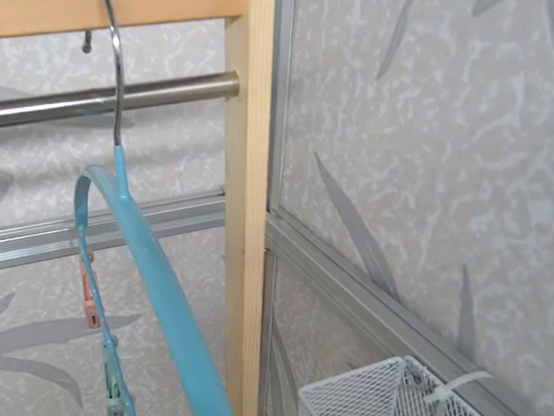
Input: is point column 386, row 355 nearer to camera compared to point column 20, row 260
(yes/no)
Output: yes
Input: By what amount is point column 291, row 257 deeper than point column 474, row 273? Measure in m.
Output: 0.159
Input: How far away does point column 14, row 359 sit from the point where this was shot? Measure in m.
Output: 0.523
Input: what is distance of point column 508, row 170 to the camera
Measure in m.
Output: 0.337
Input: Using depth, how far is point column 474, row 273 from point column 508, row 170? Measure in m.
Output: 0.070
